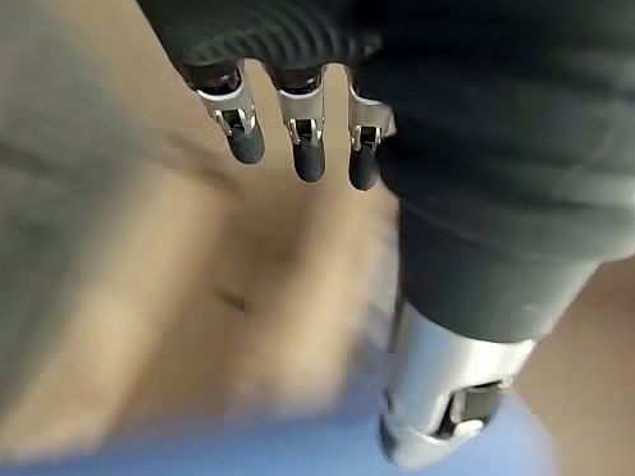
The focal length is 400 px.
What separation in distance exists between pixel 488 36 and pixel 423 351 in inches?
2.37

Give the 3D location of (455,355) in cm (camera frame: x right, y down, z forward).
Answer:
(2.9, 2.5, 8.0)

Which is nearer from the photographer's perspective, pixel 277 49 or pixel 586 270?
pixel 586 270

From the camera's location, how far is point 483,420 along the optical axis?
95mm

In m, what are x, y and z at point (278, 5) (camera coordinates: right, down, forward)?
(-0.007, -0.040, 0.073)

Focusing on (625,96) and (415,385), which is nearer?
(625,96)

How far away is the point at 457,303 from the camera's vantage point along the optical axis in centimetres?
7.3

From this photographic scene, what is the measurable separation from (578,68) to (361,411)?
0.135 meters

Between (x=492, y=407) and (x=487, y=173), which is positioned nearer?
(x=487, y=173)

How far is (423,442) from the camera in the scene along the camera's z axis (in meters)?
0.104

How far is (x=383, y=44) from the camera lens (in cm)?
6.4

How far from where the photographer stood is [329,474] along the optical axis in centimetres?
15.9

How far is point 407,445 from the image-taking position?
0.108m

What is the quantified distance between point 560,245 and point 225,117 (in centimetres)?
13.0

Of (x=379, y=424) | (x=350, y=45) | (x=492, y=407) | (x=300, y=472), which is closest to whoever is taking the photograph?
(x=350, y=45)

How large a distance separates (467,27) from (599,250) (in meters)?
0.038

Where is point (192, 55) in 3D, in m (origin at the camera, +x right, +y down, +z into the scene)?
(-0.030, -0.043, 0.101)

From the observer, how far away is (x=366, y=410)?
0.489 feet

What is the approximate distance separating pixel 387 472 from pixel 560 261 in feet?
0.450

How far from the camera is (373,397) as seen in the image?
14.7 cm

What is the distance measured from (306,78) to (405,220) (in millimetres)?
78

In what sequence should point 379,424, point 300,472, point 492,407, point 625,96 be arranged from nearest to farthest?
point 625,96
point 492,407
point 379,424
point 300,472

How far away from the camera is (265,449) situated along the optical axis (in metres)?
0.153
